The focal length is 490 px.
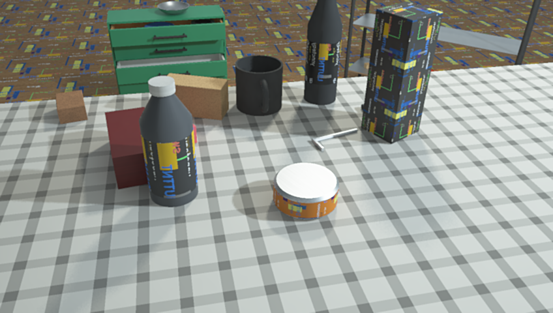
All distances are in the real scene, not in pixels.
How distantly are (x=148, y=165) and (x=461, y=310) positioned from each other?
0.394 metres

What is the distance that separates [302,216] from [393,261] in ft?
0.398

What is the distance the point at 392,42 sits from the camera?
27.72 inches

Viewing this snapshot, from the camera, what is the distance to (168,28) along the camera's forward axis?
2.118 metres

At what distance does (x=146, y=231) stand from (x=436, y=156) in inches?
17.36

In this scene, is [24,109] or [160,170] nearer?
[160,170]

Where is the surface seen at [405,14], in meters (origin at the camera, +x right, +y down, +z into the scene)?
(0.183, -0.201, 0.689)

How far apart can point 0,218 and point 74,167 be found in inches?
4.94

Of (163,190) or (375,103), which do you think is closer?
(163,190)

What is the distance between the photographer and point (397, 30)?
0.691m

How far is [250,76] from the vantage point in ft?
2.646

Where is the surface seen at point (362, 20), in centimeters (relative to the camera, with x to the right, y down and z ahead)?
(38.9, -61.2, 219.4)

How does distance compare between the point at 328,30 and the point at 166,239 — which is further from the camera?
the point at 328,30

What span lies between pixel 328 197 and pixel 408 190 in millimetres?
136

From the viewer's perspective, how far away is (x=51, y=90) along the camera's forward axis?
2534 mm

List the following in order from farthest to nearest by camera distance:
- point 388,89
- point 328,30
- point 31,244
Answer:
point 328,30
point 388,89
point 31,244

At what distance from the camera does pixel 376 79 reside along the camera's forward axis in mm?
753

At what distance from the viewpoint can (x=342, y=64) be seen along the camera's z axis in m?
2.908

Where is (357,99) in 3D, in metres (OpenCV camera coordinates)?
(0.150, -0.106, 0.907)

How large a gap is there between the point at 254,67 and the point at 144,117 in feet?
1.122

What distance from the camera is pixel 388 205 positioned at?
643 mm

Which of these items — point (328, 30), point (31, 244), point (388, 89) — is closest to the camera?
point (31, 244)

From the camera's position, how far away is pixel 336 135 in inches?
30.96
